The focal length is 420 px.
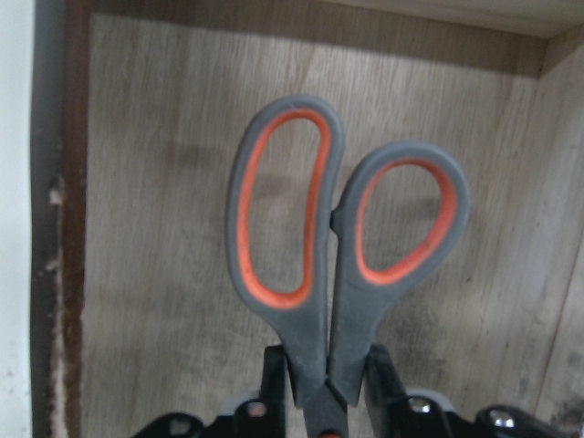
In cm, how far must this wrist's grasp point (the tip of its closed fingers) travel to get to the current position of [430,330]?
6.7

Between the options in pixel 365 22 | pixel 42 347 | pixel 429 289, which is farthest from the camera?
pixel 429 289

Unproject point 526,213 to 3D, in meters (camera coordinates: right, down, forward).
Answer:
(0.101, -0.003, 0.184)

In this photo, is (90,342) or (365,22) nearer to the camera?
(365,22)

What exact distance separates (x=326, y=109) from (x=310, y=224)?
0.037 meters

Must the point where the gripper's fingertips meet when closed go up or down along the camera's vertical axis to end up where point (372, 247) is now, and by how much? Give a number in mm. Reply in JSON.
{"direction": "up", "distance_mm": 45}

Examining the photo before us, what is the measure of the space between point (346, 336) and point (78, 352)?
3.22 inches

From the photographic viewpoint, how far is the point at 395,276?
136mm

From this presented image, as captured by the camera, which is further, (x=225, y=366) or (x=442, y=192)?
(x=225, y=366)

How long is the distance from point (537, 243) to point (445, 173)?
0.068m

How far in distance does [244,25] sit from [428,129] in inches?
3.55

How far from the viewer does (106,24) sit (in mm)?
180

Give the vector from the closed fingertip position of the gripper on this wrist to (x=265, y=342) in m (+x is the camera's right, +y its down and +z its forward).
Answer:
(-0.026, 0.001, 0.042)

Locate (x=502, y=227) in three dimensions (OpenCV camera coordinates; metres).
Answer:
(0.095, 0.003, 0.192)

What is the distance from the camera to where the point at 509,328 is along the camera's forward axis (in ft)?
0.588

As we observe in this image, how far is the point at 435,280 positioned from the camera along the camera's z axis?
19.7cm

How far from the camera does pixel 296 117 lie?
138 mm

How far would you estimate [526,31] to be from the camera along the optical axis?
0.566ft

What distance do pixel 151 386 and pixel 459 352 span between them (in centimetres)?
15.0

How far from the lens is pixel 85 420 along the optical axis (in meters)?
0.210

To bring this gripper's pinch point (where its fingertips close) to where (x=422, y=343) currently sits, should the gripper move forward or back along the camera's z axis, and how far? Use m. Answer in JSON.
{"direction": "forward", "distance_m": 0.041}

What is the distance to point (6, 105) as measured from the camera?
0.337 ft

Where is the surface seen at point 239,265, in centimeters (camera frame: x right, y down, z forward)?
(-1.7, 1.5, 13.8)

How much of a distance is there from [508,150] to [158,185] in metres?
0.156

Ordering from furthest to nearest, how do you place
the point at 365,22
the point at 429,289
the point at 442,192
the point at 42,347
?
1. the point at 429,289
2. the point at 365,22
3. the point at 442,192
4. the point at 42,347

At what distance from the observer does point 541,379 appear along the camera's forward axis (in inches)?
6.33

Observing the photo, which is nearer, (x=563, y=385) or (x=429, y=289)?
(x=563, y=385)
